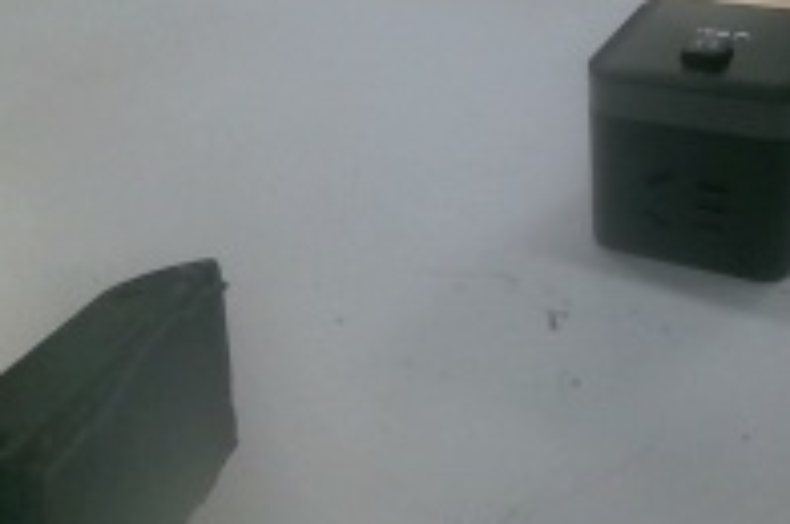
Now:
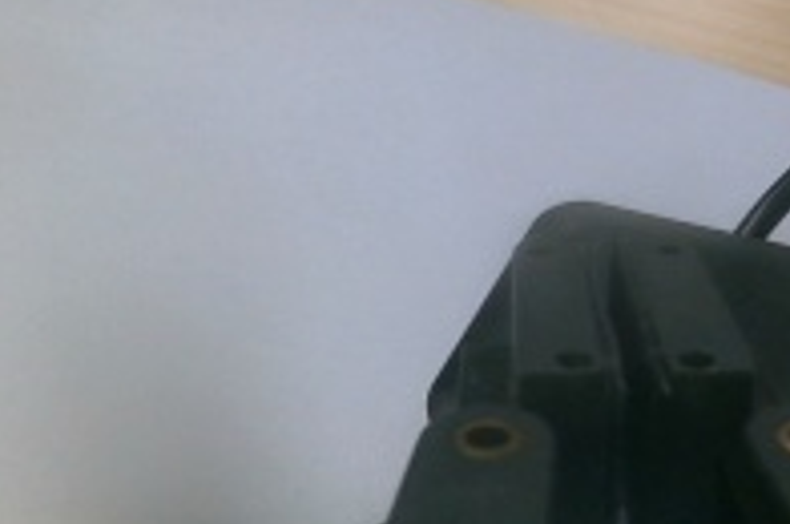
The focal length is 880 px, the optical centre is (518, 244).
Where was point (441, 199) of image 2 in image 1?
[546, 76]
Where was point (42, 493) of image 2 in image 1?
[280, 215]
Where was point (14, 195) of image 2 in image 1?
[220, 79]
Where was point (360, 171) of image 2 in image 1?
[484, 63]
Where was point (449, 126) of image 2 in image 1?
[547, 41]
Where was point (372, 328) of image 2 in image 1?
[505, 137]
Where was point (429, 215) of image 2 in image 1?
[539, 84]
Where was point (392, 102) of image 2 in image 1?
[503, 29]
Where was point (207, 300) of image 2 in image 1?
[381, 126]
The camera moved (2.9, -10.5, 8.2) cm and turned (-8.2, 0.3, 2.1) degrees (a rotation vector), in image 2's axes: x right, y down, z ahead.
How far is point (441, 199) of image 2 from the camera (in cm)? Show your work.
In image 1: (546, 76)
Lens distortion: small
Without the rotation = (546, 76) rotated by (8.2, -0.3, -2.1) degrees = (534, -60)
Shift in y = -60 - 199 = -259 px
Pixels from centre = -60 - 244 = -304 px
Depth = (focal length × move down - pixels from centre × move ahead) / shift = (880 × (-10.5) - (-304) × 8.2) / (-259) = (-9240 - (-2492.8)) / (-259) = -6747.2 / (-259) = 26.1 cm
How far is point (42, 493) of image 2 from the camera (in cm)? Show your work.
In image 1: (280, 215)
Lens distortion: small
Without the rotation = (280, 215) rotated by (8.2, -0.3, -2.1) degrees = (268, 96)
Shift in y = 96 - 493 = -397 px
Pixels from centre = 96 - 244 = -148 px
Depth = (focal length × move down - pixels from centre × move ahead) / shift = (880 × (-10.5) - (-148) × 8.2) / (-397) = (-9240 - (-1213.6)) / (-397) = -8026.4 / (-397) = 20.2 cm
